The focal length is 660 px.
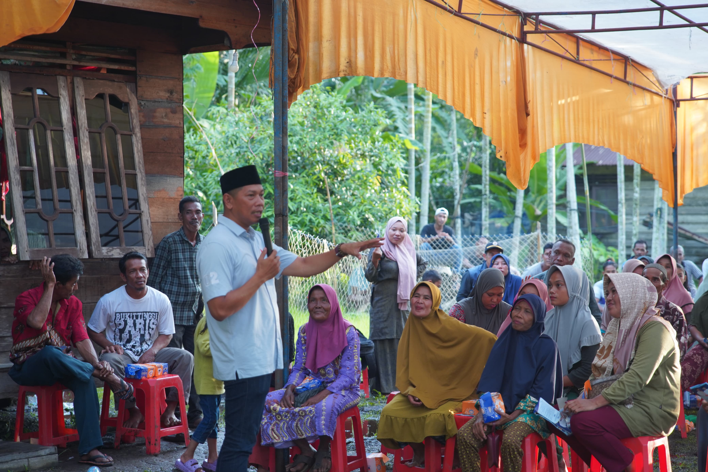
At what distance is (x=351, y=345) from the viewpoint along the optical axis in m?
4.69

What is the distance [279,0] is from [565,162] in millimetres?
15760

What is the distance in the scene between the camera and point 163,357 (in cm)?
532

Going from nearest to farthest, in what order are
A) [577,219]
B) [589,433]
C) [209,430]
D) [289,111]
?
[589,433] < [209,430] < [289,111] < [577,219]

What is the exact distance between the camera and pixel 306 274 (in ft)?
11.3

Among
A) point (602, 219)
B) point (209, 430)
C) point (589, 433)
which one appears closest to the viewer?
point (589, 433)

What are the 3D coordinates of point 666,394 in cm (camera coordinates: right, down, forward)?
(180, 92, 379)

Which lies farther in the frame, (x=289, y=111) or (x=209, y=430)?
(x=289, y=111)

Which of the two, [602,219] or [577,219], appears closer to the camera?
[577,219]

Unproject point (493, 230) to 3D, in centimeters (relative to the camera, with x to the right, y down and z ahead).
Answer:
(442, -18, 2073)

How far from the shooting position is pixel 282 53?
4.24m

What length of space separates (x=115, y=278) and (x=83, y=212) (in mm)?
704

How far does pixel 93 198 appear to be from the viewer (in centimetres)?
561

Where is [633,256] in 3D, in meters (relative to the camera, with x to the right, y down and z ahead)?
(4.26, 0.31, 10.00)

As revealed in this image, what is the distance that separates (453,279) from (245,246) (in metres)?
7.66

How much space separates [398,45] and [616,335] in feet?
8.57

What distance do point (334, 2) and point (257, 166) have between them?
25.9ft

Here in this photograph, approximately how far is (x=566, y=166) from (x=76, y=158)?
13.9 meters

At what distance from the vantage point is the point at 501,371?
425 centimetres

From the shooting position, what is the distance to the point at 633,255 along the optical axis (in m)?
9.70

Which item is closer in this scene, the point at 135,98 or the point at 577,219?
the point at 135,98

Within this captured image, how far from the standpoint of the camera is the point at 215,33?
599 centimetres

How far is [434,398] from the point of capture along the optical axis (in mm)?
4477
